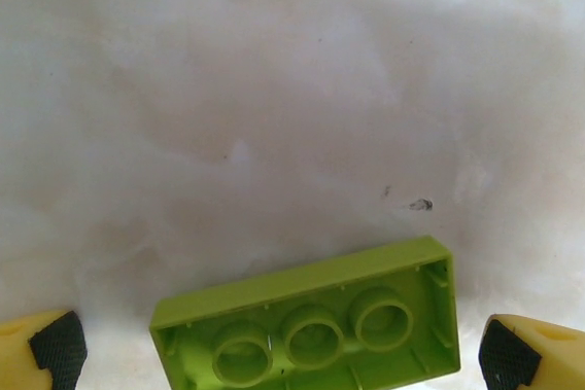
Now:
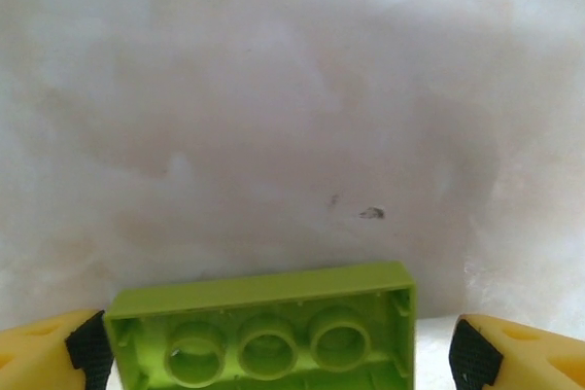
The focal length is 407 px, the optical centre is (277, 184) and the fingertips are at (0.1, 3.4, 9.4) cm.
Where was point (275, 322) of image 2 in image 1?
[318, 311]
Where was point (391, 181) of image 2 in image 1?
[441, 174]
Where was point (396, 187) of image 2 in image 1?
[444, 180]
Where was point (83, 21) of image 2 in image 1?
[158, 0]
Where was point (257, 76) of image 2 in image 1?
[325, 65]
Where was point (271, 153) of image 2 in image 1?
[331, 142]
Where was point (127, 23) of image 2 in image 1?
[202, 5]
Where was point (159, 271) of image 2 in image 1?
[210, 259]
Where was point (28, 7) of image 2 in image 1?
out of view
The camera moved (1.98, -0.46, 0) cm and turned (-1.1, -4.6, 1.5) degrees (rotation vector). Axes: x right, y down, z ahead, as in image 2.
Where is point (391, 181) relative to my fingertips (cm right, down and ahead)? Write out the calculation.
In image 1: (441, 174)
Lens distortion: small
Corrected for the turn = (441, 174) rotated by (1.1, 4.6, -1.5) degrees = (480, 161)
Disparity in x = 480 - 391 = 89 px
Pixels from centre = 480 - 277 = 203 px
Depth = (focal length * move right - pixels from centre * move ahead) / disparity = (407 * 1.98 - 203 * 0) / 89 = (805.86 - 0) / 89 = 805.86 / 89 = 9.1 cm
Right of the camera = (x - centre x) * depth / focal length = (391 - 277) * 9.1 / 407 = 2.5 cm
Down from the camera = (y - centre y) * depth / focal length = (181 - 184) * 9.1 / 407 = -0.1 cm
From the fingertips = (right, down, depth) - fingertips = (2.5, -0.1, 9.1) - (0.1, 3.4, 9.4) = (2.4, -3.5, -0.3) cm
Would closing now pinch that exact spot? no
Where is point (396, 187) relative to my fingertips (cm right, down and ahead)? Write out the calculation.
In image 1: (444, 180)
Lens distortion: small
Corrected for the turn = (444, 180) rotated by (1.1, 4.6, -1.5) degrees = (483, 167)
Disparity in x = 483 - 396 = 87 px
Pixels from centre = 483 - 277 = 206 px
Depth = (focal length * move right - pixels from centre * move ahead) / disparity = (407 * 1.98 - 206 * 0) / 87 = (805.86 - 0) / 87 = 805.86 / 87 = 9.3 cm
Right of the camera = (x - centre x) * depth / focal length = (396 - 277) * 9.3 / 407 = 2.7 cm
Down from the camera = (y - centre y) * depth / focal length = (187 - 184) * 9.3 / 407 = 0.1 cm
From the fingertips = (right, down, depth) - fingertips = (2.7, 0.1, 9.3) - (0.1, 3.4, 9.4) = (2.6, -3.3, -0.1) cm
Would closing now pinch that exact spot? no
